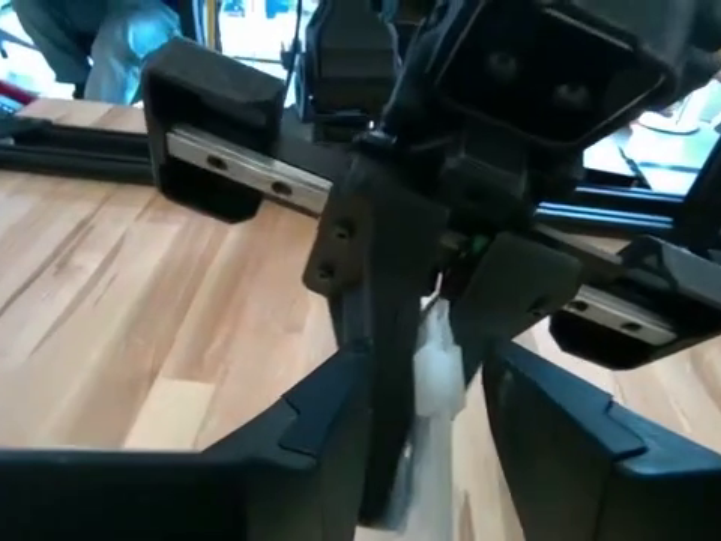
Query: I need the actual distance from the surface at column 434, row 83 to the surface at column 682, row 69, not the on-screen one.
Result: 2.2 inches.
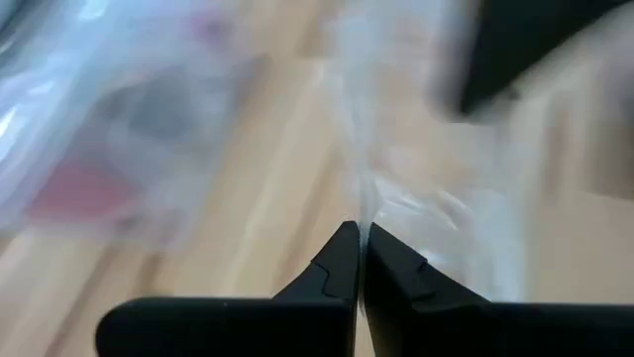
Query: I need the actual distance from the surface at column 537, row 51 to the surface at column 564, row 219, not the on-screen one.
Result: 6.8 inches.
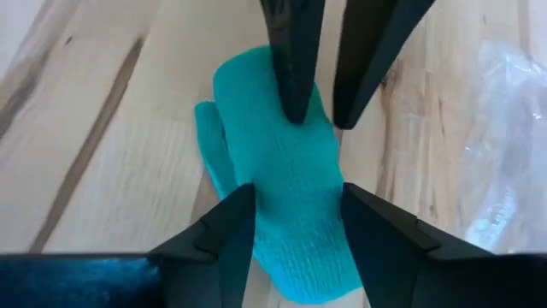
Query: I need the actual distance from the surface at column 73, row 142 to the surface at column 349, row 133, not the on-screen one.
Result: 5.3 inches.
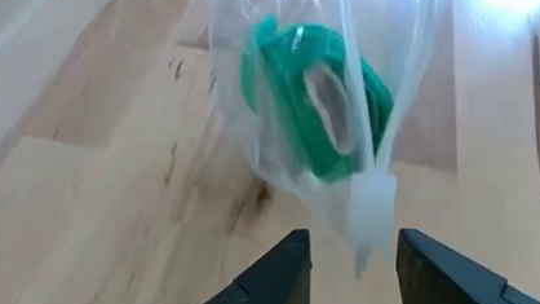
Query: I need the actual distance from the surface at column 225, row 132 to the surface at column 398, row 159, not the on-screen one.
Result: 3.6 inches.
